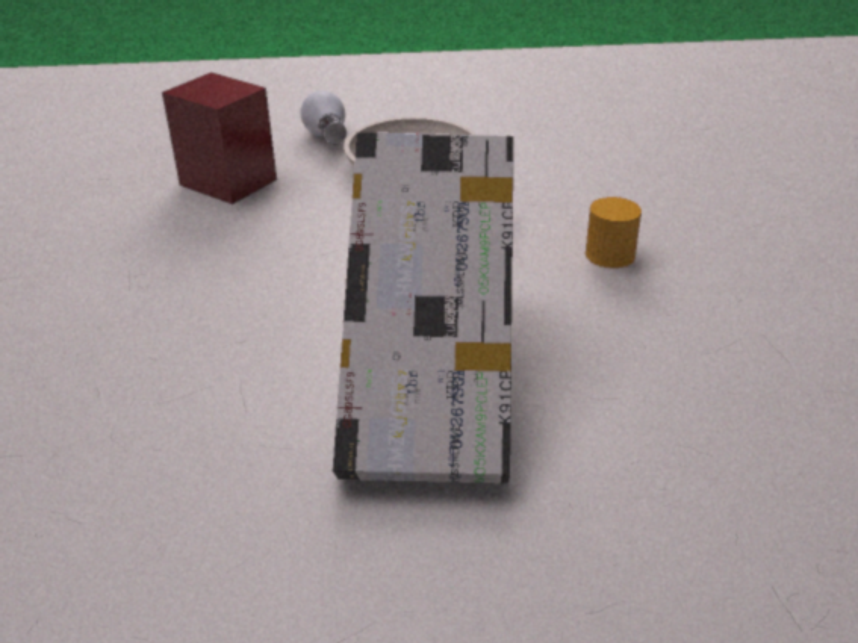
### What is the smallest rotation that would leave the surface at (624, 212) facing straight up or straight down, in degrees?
roughly 1°

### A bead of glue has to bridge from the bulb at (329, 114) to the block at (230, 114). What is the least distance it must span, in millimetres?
roughly 47 millimeters

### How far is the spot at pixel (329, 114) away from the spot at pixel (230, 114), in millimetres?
roughly 101 millimeters

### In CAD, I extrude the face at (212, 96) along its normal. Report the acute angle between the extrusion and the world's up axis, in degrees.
roughly 0°

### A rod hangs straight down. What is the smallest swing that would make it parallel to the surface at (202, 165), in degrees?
roughly 0°

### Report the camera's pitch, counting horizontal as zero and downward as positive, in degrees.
roughly 35°

